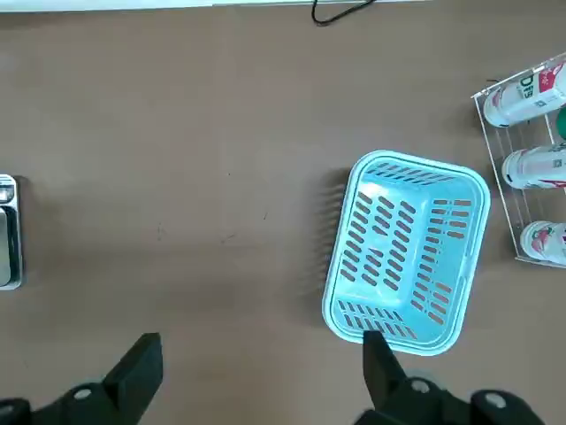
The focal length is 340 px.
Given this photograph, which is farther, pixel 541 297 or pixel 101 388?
pixel 541 297

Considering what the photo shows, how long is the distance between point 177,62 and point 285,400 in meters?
0.648

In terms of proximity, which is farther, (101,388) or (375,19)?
(375,19)

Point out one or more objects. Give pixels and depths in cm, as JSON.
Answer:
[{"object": "slatted basket", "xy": [406, 252], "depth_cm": 62.6}, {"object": "brown table", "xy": [204, 203], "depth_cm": 61.7}]

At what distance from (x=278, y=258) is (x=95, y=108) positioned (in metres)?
0.423

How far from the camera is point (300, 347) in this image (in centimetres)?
63.2

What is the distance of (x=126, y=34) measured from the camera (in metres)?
0.602

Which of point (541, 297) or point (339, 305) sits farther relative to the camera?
point (541, 297)

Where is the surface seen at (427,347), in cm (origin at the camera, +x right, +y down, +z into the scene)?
(20.7, 19.3, 49.1)

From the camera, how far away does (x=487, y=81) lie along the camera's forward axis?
61.1 cm

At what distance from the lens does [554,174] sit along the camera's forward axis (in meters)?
0.490

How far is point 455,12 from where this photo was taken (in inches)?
23.78

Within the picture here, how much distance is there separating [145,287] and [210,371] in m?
0.196

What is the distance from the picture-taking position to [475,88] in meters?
0.611

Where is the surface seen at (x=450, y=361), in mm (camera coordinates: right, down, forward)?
(312, 276, 636)

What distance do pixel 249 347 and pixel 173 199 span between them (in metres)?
0.305

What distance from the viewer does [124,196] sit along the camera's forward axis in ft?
2.020

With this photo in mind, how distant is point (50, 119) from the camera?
60.8 cm
